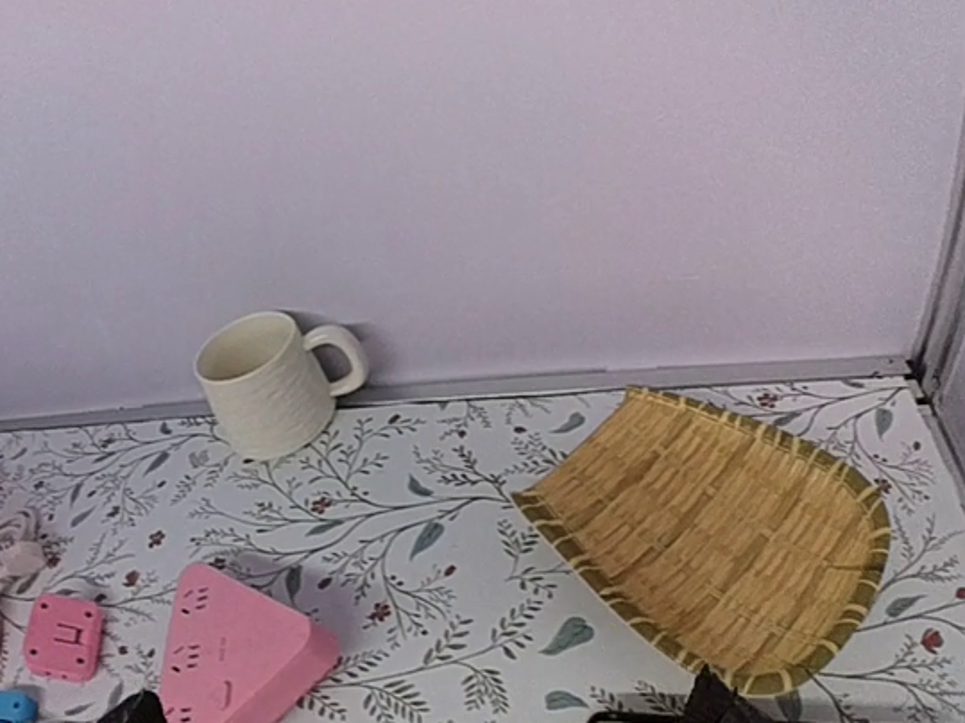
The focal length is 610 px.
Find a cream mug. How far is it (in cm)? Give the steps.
Pixel: (269, 394)
Edges: (213, 412), (357, 340)
Size in the image = √((357 - 213)² + (412 - 340)²) = 161 px
Real size ≈ 12.7 cm
Distance from the camera = focal length · real size / size in the image = 610 · 12.7 / 161 = 48.1 cm
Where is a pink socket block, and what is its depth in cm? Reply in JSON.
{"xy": [63, 632], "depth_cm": 37.7}
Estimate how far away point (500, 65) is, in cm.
33.3
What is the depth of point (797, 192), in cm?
34.6
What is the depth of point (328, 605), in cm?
37.9
